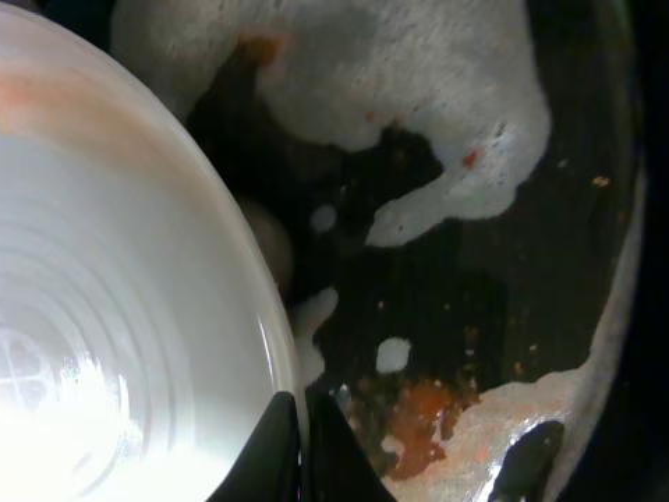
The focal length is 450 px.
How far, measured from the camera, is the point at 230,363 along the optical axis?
109 millimetres

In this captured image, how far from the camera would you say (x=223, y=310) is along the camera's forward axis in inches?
4.26

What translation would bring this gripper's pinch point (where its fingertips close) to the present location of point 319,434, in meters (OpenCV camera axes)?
(0.005, -0.005, -0.021)

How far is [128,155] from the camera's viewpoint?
0.350ft

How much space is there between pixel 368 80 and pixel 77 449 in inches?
4.87

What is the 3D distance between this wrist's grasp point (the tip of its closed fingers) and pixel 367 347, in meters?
0.029

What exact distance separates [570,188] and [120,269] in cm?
10.9

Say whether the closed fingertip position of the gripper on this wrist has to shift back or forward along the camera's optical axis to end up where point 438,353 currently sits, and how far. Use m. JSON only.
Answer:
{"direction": "forward", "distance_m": 0.020}

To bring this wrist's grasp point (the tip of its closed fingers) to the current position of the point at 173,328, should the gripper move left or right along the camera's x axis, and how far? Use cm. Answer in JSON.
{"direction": "left", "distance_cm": 3.4}

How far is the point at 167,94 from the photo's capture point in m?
0.114

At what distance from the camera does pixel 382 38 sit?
10.5cm

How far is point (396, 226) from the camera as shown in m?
0.111

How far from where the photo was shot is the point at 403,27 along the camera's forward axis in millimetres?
104

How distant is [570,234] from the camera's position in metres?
0.106

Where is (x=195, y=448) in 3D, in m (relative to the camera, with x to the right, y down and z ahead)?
(-0.035, 0.050, 0.113)

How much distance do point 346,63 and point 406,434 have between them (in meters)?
0.094

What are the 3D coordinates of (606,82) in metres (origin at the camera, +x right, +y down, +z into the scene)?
(0.058, -0.036, 0.100)

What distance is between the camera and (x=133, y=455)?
4.59 inches

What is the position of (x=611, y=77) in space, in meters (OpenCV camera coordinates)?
(0.058, -0.037, 0.099)

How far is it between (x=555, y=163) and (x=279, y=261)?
68mm

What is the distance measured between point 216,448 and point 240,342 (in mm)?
28

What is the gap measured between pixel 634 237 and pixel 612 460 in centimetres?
5.1
